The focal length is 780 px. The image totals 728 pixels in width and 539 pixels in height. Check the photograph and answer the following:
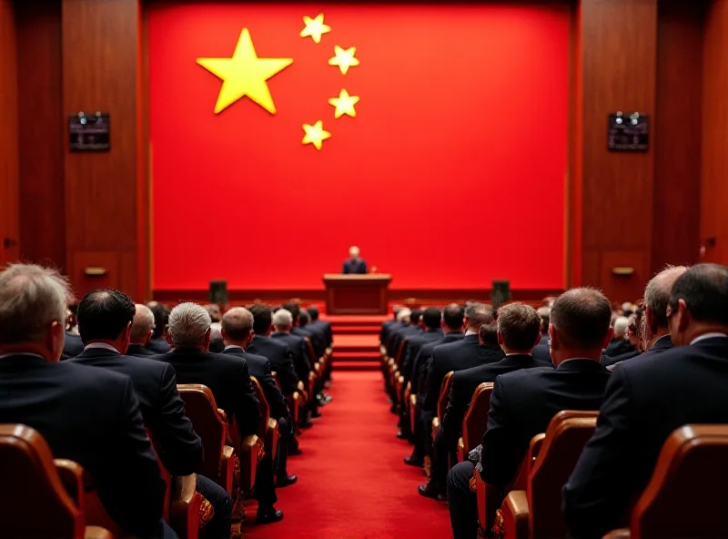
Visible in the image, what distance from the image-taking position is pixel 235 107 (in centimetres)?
1365

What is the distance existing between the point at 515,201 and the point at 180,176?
590cm

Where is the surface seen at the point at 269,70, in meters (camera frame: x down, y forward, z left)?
(-3.47, 13.59, 1.64)

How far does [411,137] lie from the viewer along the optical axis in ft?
45.1

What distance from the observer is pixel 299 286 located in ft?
45.0

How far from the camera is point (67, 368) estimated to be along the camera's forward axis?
168 cm

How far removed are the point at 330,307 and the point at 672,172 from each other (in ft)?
21.0

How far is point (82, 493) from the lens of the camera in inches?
60.1

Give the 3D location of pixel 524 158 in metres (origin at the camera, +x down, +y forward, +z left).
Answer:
(-1.95, 13.73, -2.83)

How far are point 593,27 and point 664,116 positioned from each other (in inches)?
77.6

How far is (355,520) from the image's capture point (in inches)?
148

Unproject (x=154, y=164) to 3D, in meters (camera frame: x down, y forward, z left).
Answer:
(-1.84, 13.62, 3.67)

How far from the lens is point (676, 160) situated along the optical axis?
13438 millimetres

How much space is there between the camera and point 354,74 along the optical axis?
1367 cm

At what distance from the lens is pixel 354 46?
538 inches

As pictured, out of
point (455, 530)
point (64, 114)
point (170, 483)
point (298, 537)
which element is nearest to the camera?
point (170, 483)

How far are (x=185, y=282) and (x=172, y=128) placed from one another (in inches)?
106

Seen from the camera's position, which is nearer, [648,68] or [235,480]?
[235,480]

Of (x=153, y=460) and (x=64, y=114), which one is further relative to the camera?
(x=64, y=114)

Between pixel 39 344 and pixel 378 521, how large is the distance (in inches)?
95.1

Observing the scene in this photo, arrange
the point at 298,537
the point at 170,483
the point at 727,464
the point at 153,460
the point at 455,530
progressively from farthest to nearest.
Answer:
the point at 298,537
the point at 455,530
the point at 170,483
the point at 153,460
the point at 727,464

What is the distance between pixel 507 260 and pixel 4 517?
1275 cm

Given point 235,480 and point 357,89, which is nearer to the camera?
point 235,480
